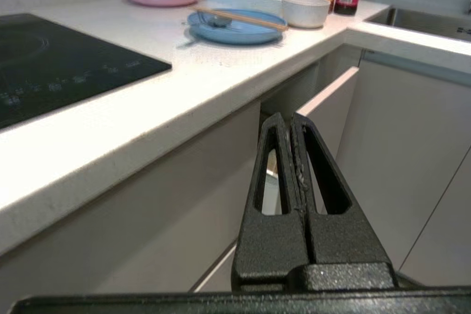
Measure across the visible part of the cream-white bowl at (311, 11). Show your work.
True size ≈ 10.1 cm
Edges: (283, 10), (328, 13)
Apparent size = √((328 − 283)² + (13 − 10)²) = 45 px
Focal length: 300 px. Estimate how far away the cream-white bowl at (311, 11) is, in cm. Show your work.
Distance = focal length × true size / apparent size = 300 × 10.1 / 45 = 67.3 cm
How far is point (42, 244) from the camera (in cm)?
27.6
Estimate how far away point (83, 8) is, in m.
0.665
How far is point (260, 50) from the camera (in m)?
0.525
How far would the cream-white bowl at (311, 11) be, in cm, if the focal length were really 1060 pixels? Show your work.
Distance = focal length × true size / apparent size = 1060 × 10.1 / 45 = 237.9 cm
